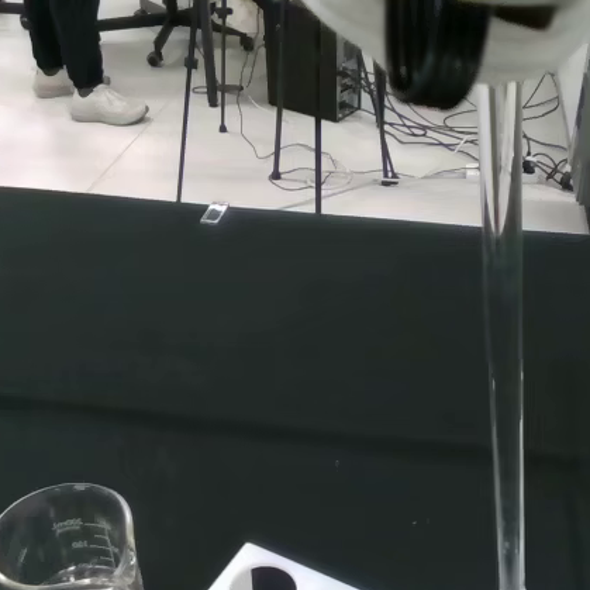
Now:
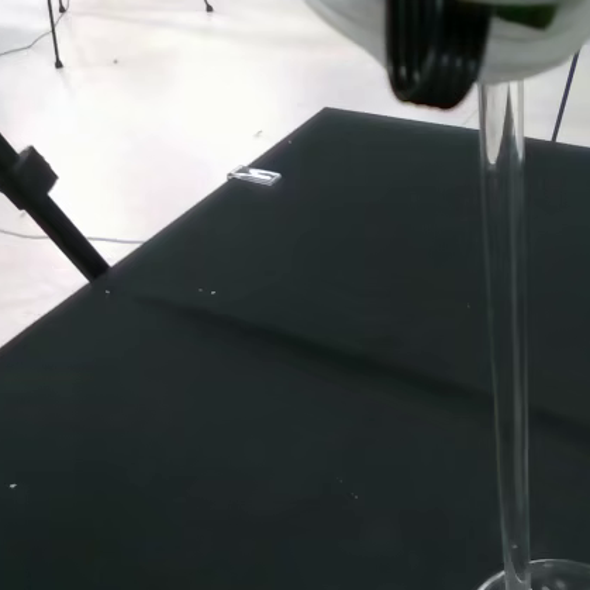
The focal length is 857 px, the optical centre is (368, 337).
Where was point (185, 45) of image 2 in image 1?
out of view
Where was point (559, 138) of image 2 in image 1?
[184, 195]
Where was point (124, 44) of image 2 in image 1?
out of view
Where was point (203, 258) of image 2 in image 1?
out of view
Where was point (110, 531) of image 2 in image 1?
out of view
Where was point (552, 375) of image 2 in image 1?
[111, 379]
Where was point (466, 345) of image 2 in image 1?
[39, 368]
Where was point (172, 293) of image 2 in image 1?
out of view
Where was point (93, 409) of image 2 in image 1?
out of view
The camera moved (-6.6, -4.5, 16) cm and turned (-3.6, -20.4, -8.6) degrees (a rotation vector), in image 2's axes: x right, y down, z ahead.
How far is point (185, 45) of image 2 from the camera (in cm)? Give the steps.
Match in image 1: out of view, so can't triangulate
Depth by eye ≈ 303.7 cm
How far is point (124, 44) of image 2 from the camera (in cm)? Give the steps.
Match in image 1: out of view, so can't triangulate
Depth by eye ≈ 308.1 cm
